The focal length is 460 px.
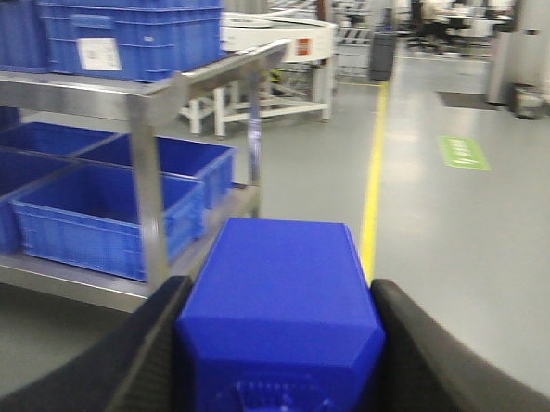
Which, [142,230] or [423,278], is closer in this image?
[142,230]

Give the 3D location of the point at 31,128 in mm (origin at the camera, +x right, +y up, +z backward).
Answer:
(-903, 290, -1731)

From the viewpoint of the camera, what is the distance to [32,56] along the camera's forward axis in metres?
1.131

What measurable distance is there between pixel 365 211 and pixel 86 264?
159.8 centimetres

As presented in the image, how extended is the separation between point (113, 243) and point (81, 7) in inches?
22.06

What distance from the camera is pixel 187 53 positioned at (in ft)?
3.824

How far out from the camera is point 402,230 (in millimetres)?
2291

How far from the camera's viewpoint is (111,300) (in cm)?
115.6

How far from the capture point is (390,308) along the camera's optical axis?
0.333 ft

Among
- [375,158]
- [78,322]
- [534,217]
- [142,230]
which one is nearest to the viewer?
[142,230]

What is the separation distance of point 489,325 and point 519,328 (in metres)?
0.106

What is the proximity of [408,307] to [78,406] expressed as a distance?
6.7 cm

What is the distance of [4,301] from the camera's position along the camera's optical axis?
1721 millimetres

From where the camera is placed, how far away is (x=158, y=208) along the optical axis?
1005mm

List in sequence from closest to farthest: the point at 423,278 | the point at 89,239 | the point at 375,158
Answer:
1. the point at 89,239
2. the point at 423,278
3. the point at 375,158

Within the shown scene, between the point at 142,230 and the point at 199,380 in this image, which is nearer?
the point at 199,380

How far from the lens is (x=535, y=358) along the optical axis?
1529 millimetres

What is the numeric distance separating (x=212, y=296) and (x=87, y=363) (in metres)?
0.033

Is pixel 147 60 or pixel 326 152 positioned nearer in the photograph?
pixel 147 60

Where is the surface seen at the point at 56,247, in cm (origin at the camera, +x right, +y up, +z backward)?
(-57.9, -11.0, -124.0)

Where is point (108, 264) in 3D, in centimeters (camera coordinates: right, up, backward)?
(-43.0, -15.1, -120.5)

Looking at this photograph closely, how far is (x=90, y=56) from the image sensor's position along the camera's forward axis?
1.102 meters

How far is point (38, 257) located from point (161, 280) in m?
0.419
